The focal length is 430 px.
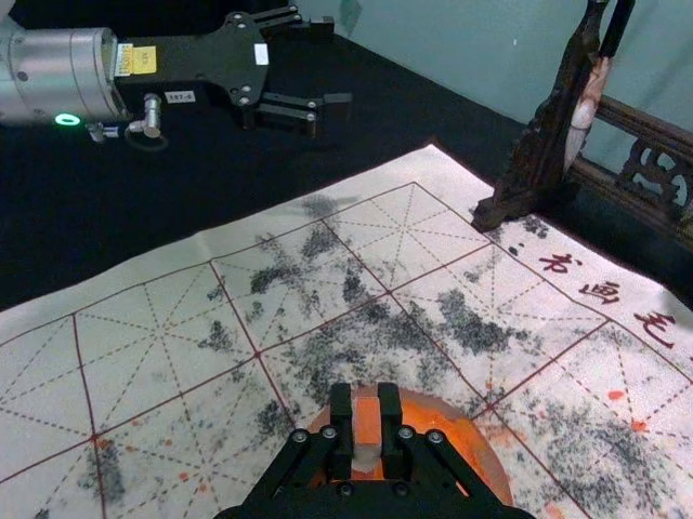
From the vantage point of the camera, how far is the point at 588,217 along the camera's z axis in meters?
0.34

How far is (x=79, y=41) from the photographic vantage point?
0.829 ft

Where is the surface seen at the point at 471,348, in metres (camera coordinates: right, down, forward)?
(0.079, 0.055, 0.262)

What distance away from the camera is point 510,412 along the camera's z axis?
23.2cm

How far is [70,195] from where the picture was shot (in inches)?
15.92

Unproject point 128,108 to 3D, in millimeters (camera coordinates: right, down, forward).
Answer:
(-141, -99, 276)

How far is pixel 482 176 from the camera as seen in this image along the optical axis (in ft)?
1.29

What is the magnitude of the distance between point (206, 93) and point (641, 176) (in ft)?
0.95

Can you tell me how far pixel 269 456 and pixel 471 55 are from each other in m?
0.47

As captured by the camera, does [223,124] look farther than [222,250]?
Yes

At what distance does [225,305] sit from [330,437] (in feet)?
0.60

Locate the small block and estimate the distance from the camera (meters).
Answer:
(367, 420), 0.143 meters

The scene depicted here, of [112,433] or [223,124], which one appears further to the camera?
[223,124]

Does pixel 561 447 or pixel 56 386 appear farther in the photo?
pixel 56 386

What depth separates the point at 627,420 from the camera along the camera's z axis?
21.9 centimetres

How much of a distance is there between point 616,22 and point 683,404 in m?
0.21

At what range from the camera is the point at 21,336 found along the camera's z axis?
0.28 metres

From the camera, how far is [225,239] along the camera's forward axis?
0.35 meters
